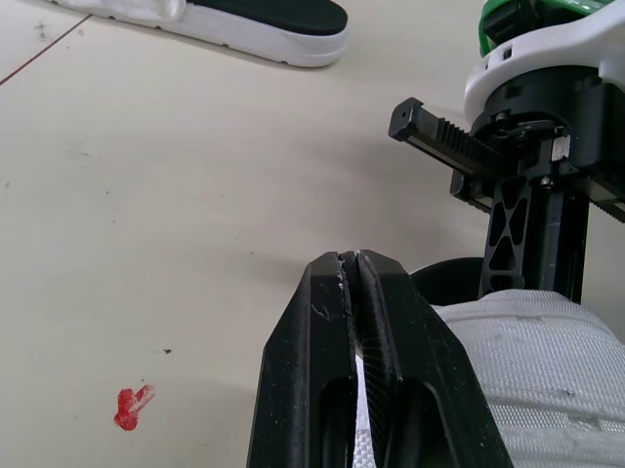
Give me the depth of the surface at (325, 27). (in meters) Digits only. 0.256
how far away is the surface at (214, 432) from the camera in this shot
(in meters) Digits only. 0.112
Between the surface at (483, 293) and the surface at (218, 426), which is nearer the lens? surface at (218, 426)
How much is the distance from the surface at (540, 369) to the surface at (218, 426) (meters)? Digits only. 0.088
